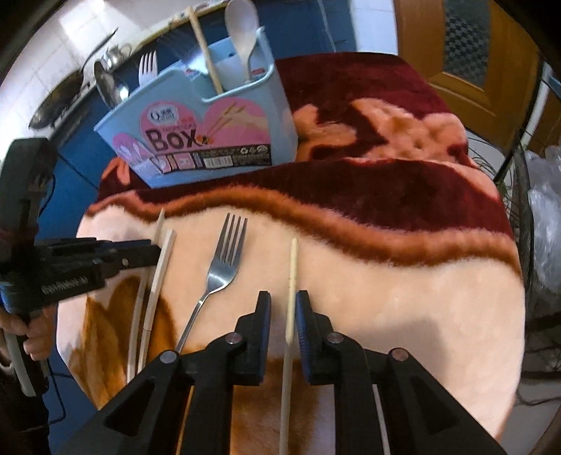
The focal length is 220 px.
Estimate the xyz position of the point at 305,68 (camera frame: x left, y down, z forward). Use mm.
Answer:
(-39, -284, 262)

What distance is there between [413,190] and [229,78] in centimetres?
17.8

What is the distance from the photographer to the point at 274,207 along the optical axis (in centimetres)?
15.5

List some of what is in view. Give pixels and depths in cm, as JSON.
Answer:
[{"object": "steel fork", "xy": [224, 259], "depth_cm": 14.6}, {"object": "peach-and-maroon fleece blanket", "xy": [403, 280], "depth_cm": 11.0}, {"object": "thin pale bamboo chopstick", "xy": [291, 276], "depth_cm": 12.6}]

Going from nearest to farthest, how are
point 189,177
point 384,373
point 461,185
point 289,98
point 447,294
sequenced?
point 384,373 < point 447,294 < point 461,185 < point 189,177 < point 289,98

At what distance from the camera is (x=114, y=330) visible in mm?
152

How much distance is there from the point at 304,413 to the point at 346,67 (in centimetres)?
40.4

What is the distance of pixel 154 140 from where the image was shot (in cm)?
15.1

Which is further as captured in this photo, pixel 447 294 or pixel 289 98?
pixel 289 98

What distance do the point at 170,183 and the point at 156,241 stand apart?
2.78 inches

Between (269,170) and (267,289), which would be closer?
(267,289)

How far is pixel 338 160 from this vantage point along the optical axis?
156 mm

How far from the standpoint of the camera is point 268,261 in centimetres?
13.8

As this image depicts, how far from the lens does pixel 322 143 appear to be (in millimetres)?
192

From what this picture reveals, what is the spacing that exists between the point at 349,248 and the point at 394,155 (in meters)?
0.11

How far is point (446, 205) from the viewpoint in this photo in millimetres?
117

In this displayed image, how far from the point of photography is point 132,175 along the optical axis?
27.1 centimetres

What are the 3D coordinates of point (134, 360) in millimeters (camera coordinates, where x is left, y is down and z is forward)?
(127, 102, 133)
